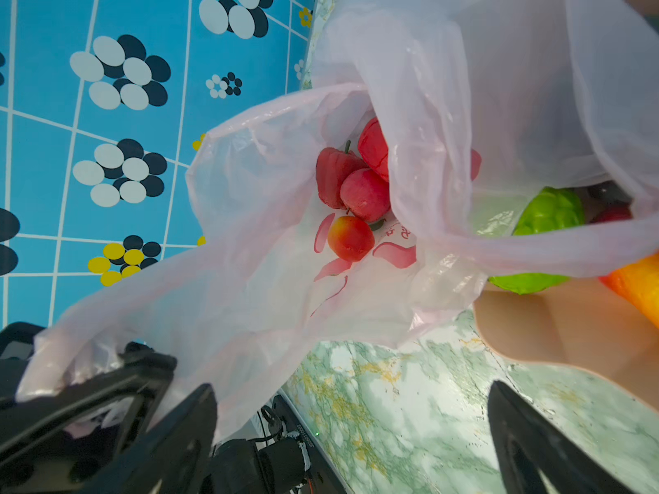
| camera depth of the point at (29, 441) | 113 millimetres |
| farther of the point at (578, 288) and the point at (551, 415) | the point at (551, 415) |
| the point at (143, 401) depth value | 127 millimetres |
